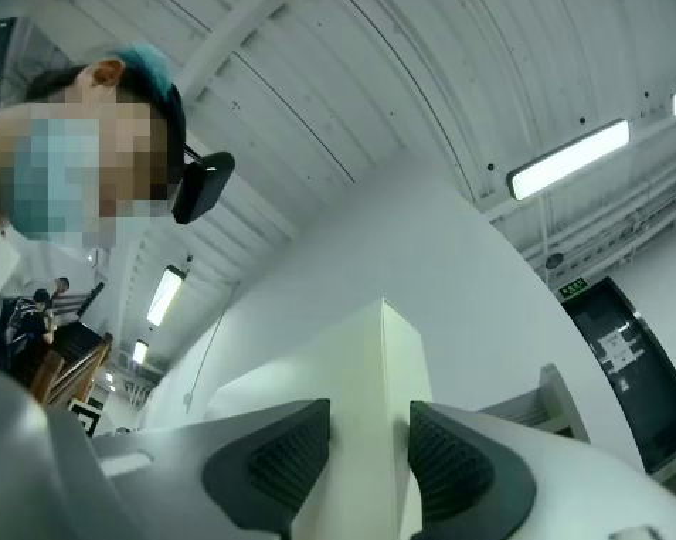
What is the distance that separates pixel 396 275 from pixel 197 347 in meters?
2.22

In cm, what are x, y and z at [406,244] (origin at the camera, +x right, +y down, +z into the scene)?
(21.0, -8.3, 64.4)

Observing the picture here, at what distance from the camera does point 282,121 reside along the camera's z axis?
4.373 ft

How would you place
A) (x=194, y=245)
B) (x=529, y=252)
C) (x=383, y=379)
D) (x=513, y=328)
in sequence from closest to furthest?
(x=383, y=379), (x=513, y=328), (x=529, y=252), (x=194, y=245)

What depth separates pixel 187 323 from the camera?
8.964ft

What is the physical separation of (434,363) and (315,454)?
32.7 centimetres

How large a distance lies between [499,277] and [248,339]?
3.732 feet

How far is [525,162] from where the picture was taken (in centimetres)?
125.0

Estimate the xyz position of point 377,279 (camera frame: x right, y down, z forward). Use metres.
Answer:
(0.118, 0.029, 0.630)

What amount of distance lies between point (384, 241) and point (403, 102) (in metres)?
1.13

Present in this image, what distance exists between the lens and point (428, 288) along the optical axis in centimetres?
46.7

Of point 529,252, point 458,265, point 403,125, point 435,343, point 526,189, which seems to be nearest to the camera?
point 435,343

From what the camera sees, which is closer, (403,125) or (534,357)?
(534,357)

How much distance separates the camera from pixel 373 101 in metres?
1.21

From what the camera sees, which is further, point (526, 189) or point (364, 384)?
point (526, 189)

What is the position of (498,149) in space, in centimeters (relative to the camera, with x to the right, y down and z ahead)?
(115.2, -95.1, 125.1)

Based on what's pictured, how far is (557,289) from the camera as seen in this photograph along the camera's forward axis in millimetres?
1641

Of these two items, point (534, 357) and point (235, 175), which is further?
point (235, 175)

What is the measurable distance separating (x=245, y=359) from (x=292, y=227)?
98.2 cm

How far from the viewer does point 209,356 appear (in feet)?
4.81

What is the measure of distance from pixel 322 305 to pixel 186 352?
98.99 inches

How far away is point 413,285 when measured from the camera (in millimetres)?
509

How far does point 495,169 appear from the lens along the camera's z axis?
134.2 centimetres
